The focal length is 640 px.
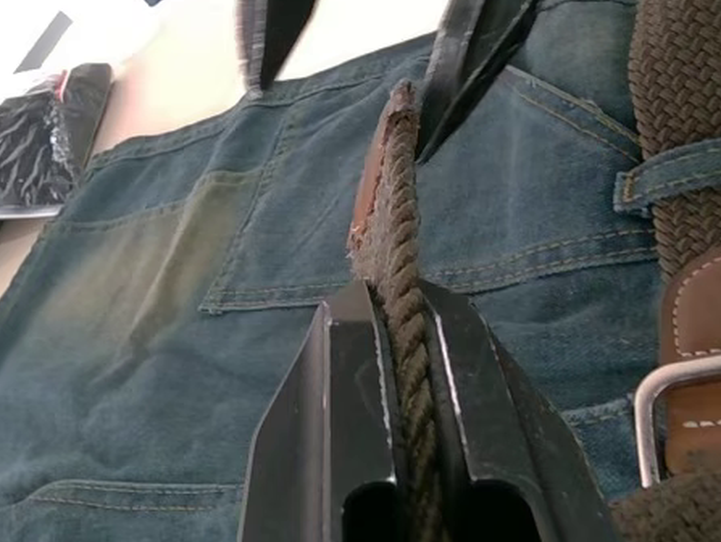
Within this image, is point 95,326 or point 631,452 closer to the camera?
point 631,452

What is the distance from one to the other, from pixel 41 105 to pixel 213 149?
0.749ft

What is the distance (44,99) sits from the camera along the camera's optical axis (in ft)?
1.72

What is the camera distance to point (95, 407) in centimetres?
29.5

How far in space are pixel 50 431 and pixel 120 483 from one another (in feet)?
0.27

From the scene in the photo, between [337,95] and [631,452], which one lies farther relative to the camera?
[337,95]

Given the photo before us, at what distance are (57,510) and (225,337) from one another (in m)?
0.10

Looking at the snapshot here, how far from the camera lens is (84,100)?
0.55 m

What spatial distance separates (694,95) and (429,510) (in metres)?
0.18

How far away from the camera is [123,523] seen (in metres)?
0.24

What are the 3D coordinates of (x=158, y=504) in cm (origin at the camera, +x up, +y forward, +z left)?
(-8.7, 23.7, 7.6)

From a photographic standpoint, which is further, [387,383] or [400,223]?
[400,223]

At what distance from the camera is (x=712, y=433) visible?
14.2 centimetres

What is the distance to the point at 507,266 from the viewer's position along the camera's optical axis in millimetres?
215

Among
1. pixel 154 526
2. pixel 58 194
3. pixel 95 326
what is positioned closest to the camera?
pixel 154 526

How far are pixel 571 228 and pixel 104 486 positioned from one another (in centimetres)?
20.5

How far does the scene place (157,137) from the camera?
444 mm

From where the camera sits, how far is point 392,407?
0.07 metres

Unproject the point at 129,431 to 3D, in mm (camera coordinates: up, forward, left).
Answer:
(-68, 266, 98)

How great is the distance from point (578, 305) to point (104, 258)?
0.29 metres

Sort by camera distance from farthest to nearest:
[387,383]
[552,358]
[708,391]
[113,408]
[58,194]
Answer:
[58,194], [113,408], [552,358], [708,391], [387,383]

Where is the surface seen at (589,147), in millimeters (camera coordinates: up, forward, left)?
(43, 222, -79)

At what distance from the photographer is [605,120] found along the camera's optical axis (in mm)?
220
